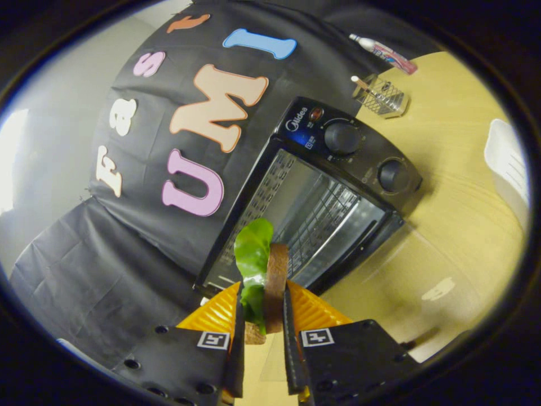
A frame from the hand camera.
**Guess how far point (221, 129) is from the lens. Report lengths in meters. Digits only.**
0.647

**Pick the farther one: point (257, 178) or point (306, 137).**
point (257, 178)

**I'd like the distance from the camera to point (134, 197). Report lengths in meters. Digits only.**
0.851

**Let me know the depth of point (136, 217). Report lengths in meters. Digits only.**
0.875

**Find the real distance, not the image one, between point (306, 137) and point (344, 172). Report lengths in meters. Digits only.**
0.057

